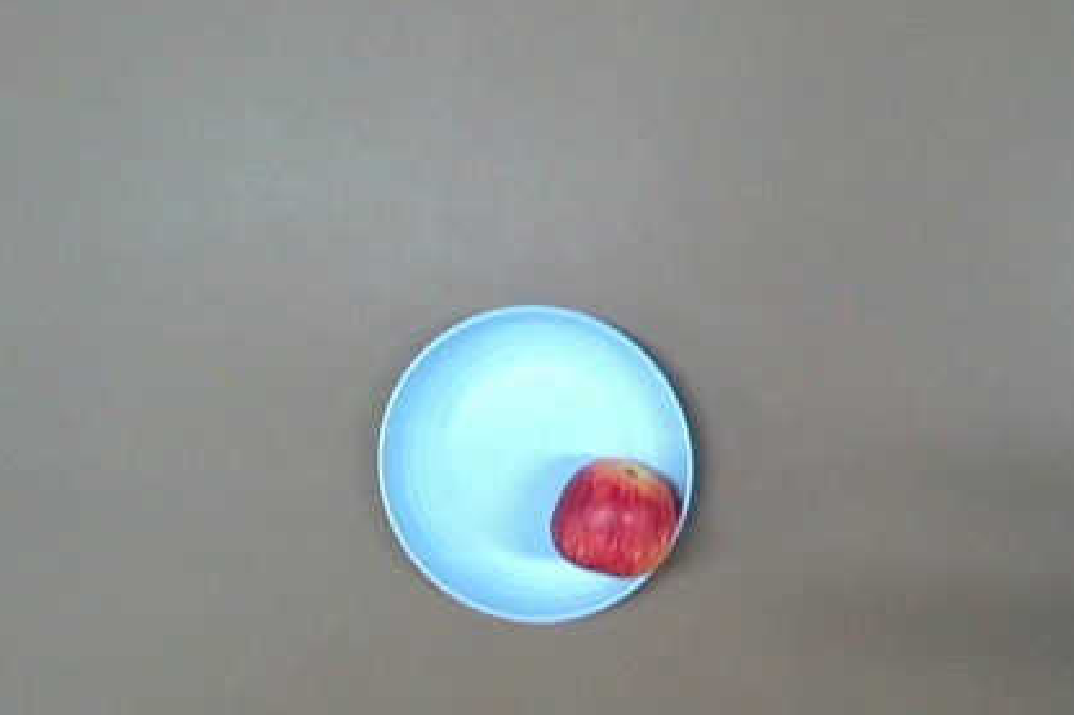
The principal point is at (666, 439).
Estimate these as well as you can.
Tell me the coordinates of the apple in the camera's frame of reference, where the axes are x right, y down, z forward, in millimeters.
(-29, 47, 582)
